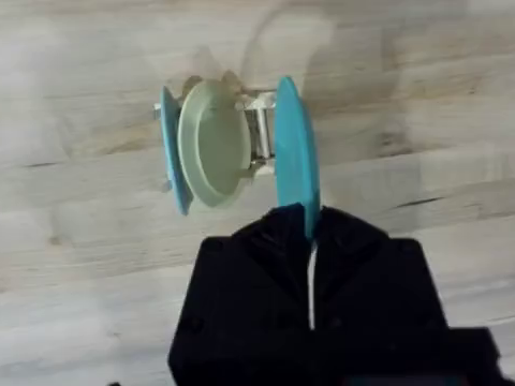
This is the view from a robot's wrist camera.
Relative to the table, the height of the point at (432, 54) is 0.00 metres.
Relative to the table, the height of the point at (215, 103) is 0.07 metres.
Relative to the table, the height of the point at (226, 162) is 0.07 metres.
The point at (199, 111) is 0.10 metres above the table.
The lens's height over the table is 0.42 metres.
